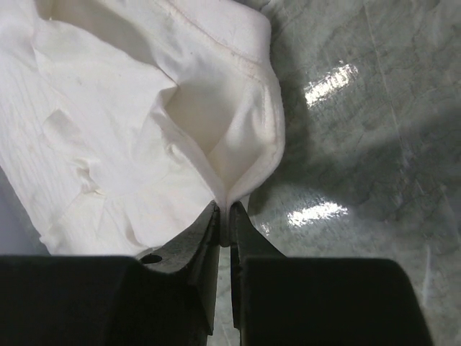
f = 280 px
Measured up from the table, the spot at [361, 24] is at 0 millimeters.
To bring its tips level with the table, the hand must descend 28 millimeters.
